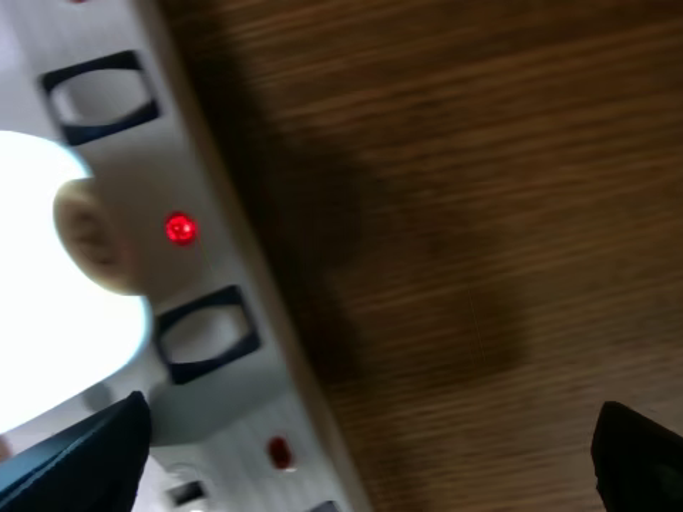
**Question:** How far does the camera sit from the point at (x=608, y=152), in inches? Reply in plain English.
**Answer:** The point at (x=608, y=152) is at a depth of 4.2 in.

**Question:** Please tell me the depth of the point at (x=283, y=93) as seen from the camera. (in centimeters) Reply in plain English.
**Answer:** Looking through the camera, the point at (x=283, y=93) is about 11.5 cm away.

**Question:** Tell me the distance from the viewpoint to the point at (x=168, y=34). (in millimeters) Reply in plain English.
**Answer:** The range from the camera to the point at (x=168, y=34) is 117 mm.

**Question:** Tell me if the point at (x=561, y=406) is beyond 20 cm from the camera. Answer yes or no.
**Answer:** no

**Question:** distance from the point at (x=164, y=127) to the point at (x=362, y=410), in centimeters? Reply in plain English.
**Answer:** The direct distance between the point at (x=164, y=127) and the point at (x=362, y=410) works out to 8.4 cm.

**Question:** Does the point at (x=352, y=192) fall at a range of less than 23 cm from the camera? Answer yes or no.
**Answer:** yes

